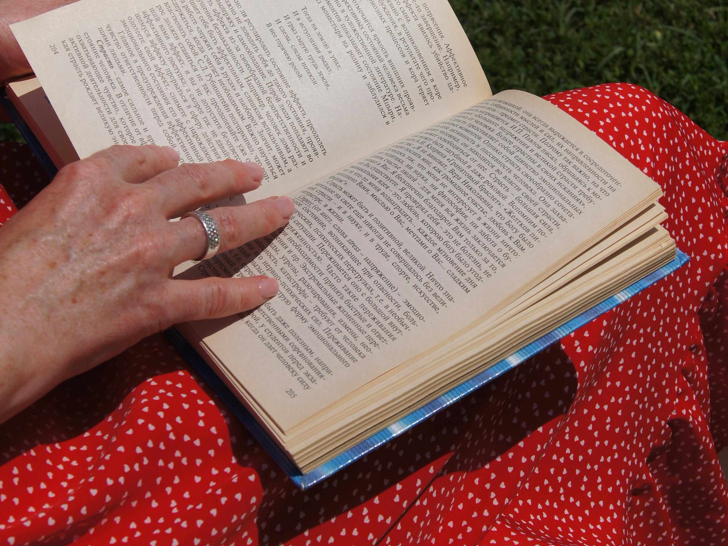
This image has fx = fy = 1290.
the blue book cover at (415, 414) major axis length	19.0 centimetres
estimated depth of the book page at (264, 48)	61.5 centimetres
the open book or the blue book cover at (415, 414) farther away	the open book
